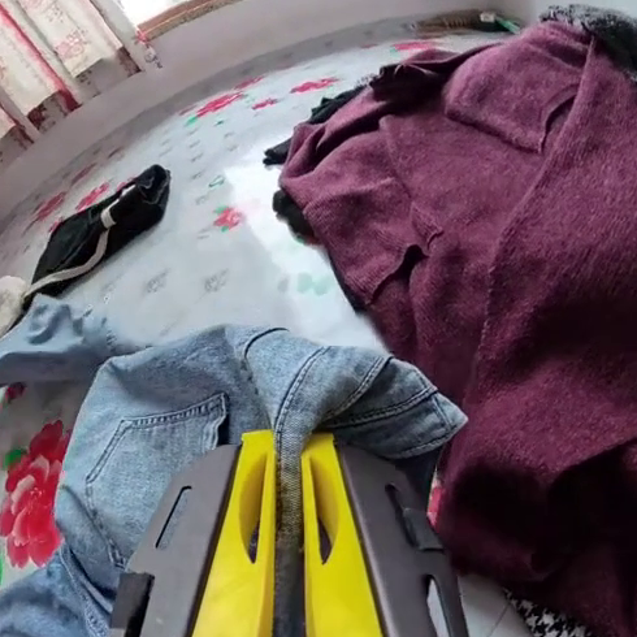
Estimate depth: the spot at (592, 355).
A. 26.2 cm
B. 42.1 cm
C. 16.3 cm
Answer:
A. 26.2 cm
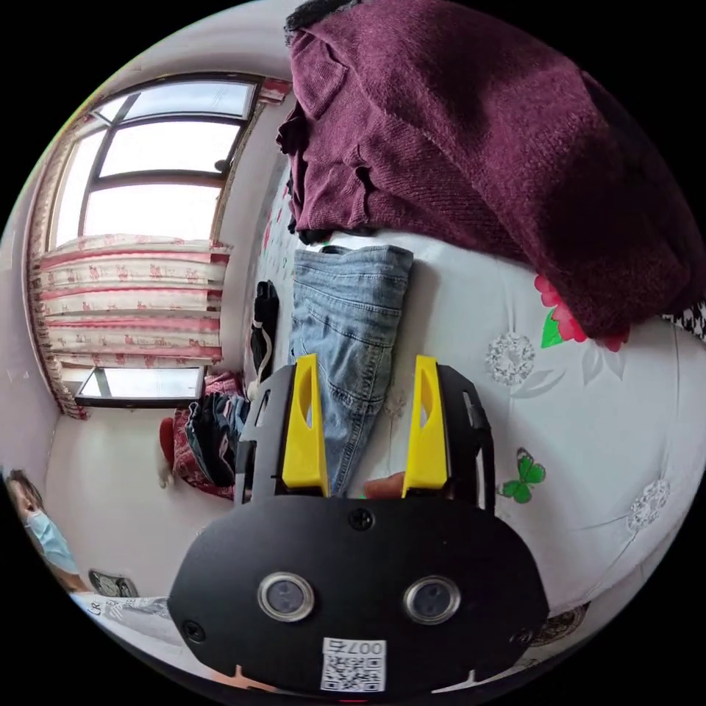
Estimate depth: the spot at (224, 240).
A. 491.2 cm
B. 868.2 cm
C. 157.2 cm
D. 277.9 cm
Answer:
C. 157.2 cm
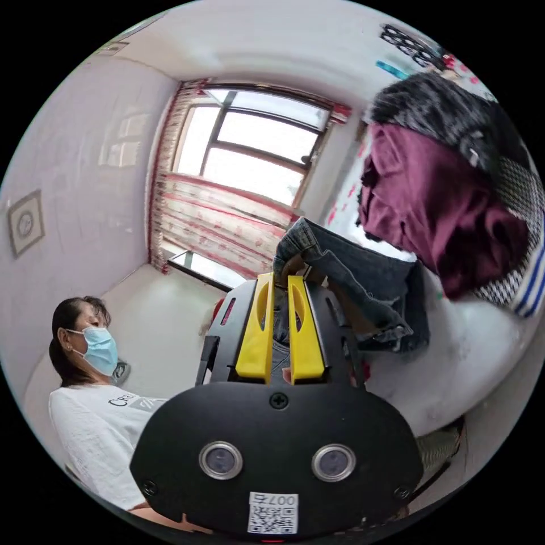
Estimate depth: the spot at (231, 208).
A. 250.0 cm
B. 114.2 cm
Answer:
A. 250.0 cm
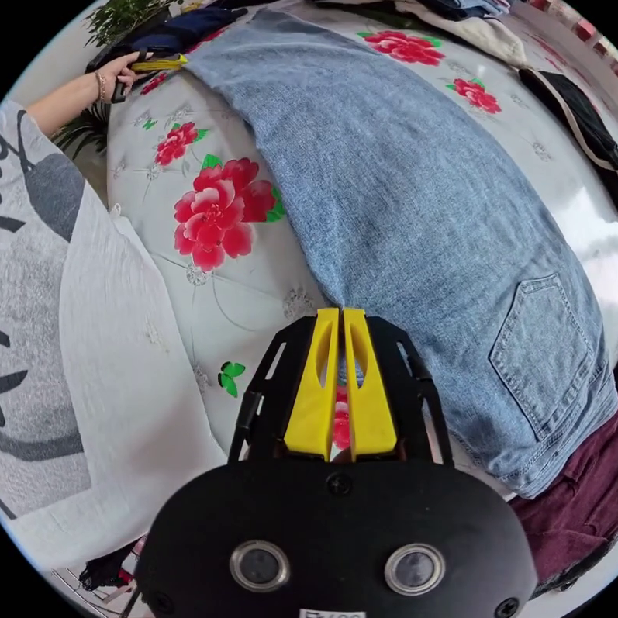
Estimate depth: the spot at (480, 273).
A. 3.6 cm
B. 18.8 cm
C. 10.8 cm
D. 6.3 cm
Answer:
B. 18.8 cm
